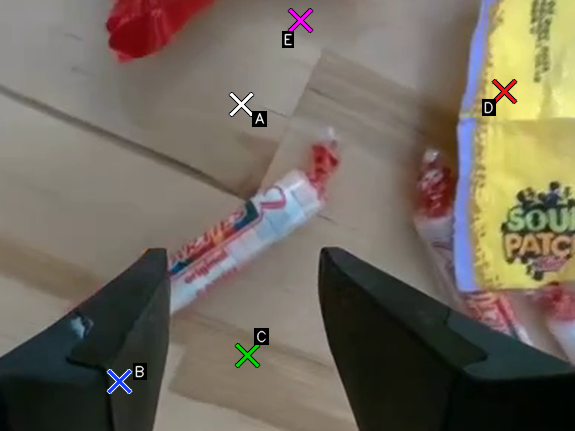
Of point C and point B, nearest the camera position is point B.
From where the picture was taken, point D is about five inches away.
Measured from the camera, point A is five inches away.
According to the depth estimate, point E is five inches from the camera.
